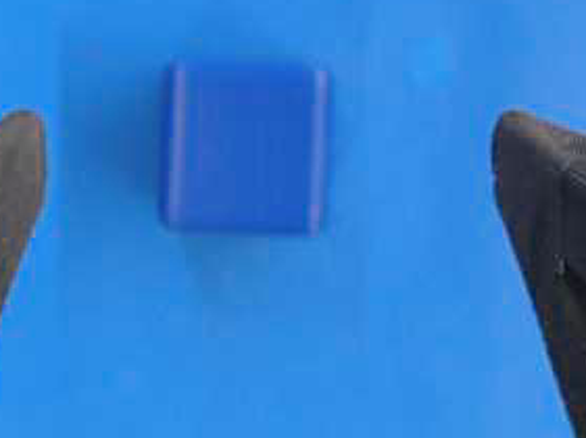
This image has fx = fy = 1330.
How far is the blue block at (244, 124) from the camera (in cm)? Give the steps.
Real span ≈ 4.0 cm
Opposite edges: (241, 233), (247, 64)
Apparent span = sqrt((247 - 241)^2 + (233 - 64)^2) = 169 px
Distance = focal length * real span / apparent span = 1330 * 4.0 / 169 = 31.5 cm
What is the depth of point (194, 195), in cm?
31.2
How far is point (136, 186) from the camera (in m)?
0.349
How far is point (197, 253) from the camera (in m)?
0.349
